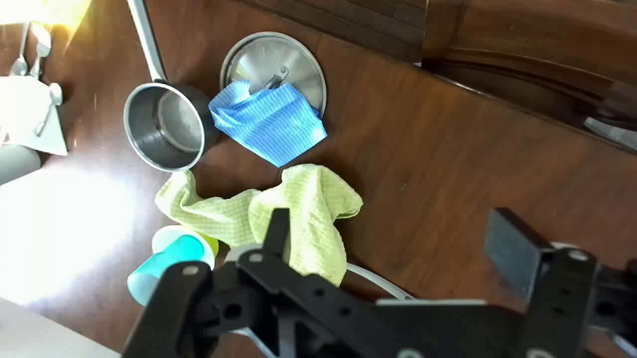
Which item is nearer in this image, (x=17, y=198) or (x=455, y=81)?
(x=455, y=81)

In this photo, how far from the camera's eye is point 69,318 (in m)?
1.005

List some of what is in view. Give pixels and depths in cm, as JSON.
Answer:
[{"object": "blue towel", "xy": [273, 122], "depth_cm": 59.2}, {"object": "yellow-green cloth", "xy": [308, 214], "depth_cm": 61.5}, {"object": "pot", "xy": [163, 125], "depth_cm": 68.6}, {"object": "silvery lid", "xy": [263, 55], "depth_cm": 61.0}]

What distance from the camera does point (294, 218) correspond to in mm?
634

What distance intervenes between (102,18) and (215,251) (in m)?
0.477

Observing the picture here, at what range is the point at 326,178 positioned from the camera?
1.975 ft

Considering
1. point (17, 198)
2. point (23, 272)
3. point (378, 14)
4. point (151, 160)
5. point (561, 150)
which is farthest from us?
point (378, 14)

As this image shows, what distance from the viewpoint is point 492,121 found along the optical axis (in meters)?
0.562

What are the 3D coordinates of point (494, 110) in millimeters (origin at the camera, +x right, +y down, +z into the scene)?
(264, -108, 555)

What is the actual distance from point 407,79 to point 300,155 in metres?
0.225

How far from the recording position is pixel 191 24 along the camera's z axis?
24.69 inches

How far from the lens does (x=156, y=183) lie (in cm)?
76.0

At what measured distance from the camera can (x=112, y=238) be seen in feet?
2.788

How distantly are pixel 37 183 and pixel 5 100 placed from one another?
0.628ft

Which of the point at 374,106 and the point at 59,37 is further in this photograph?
the point at 59,37

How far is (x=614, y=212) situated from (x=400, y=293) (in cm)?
37.3

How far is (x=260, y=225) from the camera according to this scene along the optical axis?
2.263 feet

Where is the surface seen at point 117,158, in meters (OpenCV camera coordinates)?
(-0.425, -0.048, 0.763)
